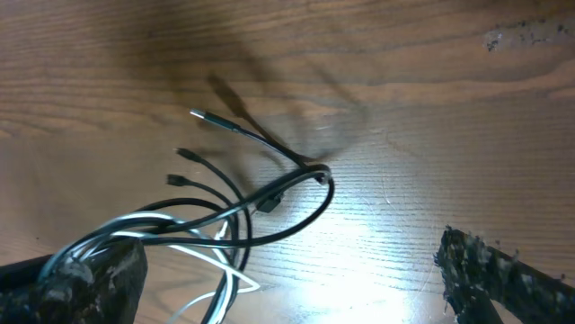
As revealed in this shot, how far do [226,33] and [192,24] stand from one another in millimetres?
37

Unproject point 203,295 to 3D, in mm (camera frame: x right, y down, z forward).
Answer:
(-98, 162, 350)

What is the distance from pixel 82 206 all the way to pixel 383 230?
37.5 centimetres

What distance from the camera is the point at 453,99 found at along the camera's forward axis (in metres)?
0.22

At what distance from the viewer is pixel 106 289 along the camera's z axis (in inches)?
2.93

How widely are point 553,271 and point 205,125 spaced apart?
1.064 feet

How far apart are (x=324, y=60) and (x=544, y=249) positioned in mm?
230

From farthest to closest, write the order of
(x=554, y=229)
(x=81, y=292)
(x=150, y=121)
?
1. (x=150, y=121)
2. (x=554, y=229)
3. (x=81, y=292)

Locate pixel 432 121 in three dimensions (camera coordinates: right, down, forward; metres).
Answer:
(0.117, -0.031, 0.231)

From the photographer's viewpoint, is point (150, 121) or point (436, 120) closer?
point (436, 120)

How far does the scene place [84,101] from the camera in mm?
339

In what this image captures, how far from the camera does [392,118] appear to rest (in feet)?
0.79

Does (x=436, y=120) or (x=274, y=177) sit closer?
(x=436, y=120)

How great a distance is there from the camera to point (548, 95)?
8.04 inches

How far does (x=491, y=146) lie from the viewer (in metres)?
0.22

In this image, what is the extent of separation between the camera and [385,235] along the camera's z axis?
0.26 meters

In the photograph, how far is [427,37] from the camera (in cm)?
21.9
